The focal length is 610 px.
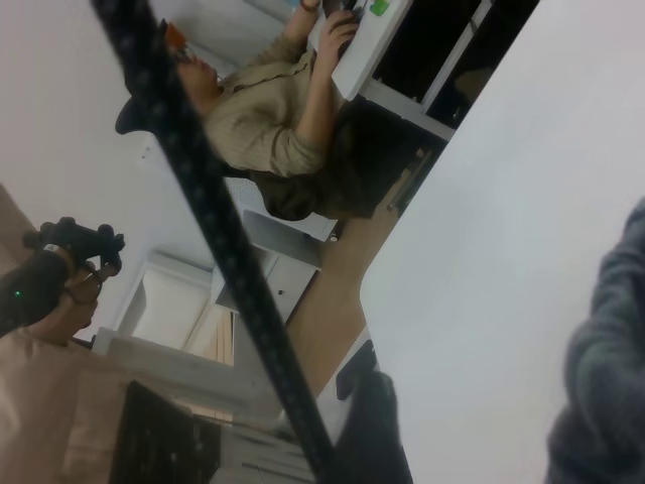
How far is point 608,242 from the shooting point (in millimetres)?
384

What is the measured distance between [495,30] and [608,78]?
109.3 centimetres

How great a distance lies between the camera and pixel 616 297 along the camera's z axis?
0.36 m

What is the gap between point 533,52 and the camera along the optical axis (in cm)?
53.8

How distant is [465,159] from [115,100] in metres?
2.71

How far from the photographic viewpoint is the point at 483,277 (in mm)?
486

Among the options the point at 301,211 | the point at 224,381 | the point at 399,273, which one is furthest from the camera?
the point at 301,211

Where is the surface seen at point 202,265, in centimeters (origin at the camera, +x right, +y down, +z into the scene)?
(-68.1, 10.5, 360.1)

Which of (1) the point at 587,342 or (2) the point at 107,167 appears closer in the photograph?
(1) the point at 587,342

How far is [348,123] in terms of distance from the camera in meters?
1.79

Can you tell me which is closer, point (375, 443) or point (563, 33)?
point (375, 443)

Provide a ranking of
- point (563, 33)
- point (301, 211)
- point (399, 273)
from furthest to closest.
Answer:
point (301, 211) → point (399, 273) → point (563, 33)

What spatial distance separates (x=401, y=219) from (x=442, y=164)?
0.07m

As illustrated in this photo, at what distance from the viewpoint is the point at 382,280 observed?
642 millimetres

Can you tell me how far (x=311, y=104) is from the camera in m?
1.70

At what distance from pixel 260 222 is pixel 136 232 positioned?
2.404ft

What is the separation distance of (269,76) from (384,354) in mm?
1596

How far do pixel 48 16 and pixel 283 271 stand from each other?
1.60 m

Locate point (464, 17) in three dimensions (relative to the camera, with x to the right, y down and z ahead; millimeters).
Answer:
(337, -532, 1429)

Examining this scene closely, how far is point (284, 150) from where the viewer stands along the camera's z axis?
1.79 m

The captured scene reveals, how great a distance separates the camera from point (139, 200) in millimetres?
3308

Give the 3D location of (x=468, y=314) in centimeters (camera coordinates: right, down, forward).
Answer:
(11.9, 5.2, 48.7)

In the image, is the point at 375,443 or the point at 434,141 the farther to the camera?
the point at 434,141
